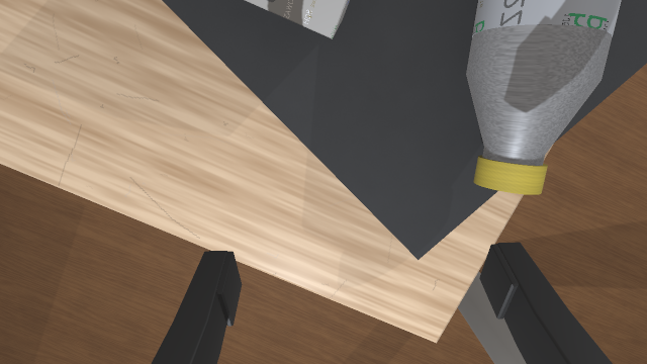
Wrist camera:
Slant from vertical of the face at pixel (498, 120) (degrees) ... 32°
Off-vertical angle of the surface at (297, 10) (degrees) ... 62°
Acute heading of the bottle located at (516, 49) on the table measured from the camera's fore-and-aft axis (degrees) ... 6°
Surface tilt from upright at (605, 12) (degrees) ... 67°
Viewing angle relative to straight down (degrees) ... 12°
